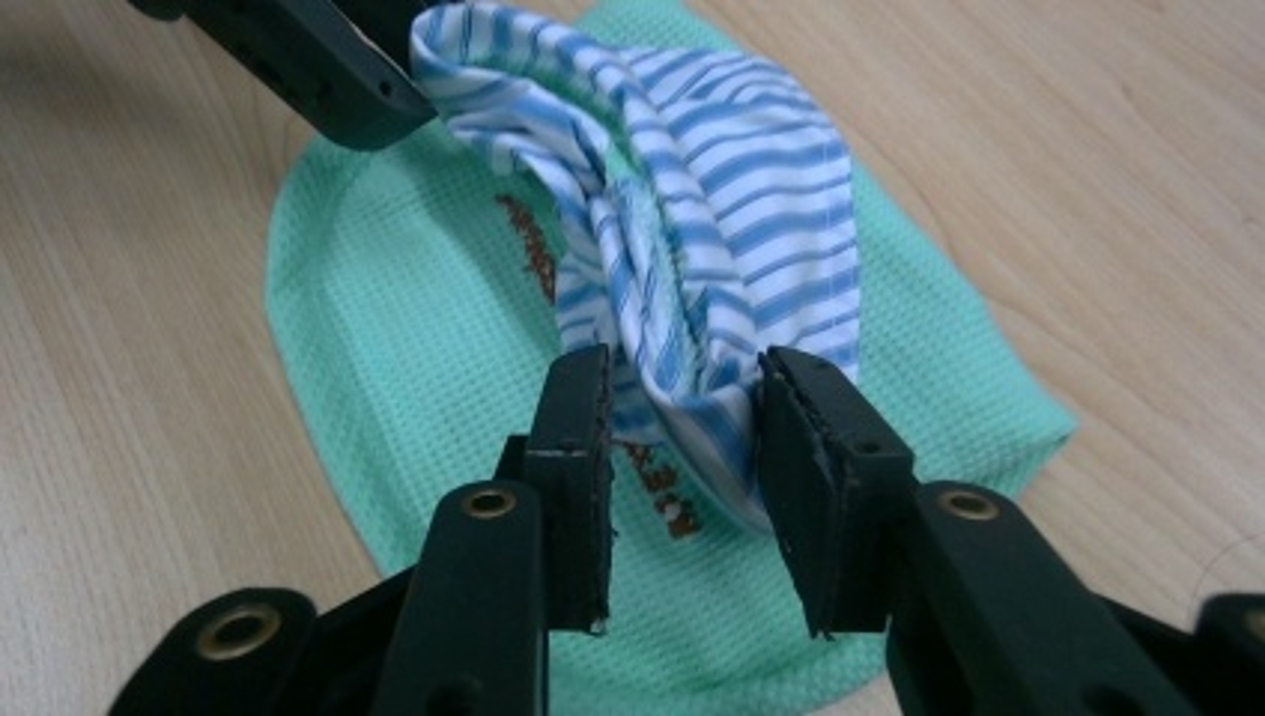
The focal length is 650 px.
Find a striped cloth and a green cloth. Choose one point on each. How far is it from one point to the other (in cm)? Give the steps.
Striped cloth: pixel (681, 150), depth ≈ 13.9 cm
Green cloth: pixel (410, 314), depth ≈ 15.5 cm
Difference across the image ≈ 7.2 cm
Depth difference = 15.5 - 13.9 = 1.6 cm
Total distance = √(difference across the image² + depth difference²) = √(7.2² + 1.6²) = 7.4 cm
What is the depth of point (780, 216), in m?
0.131
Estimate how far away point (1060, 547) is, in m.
0.147
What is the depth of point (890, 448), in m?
0.072
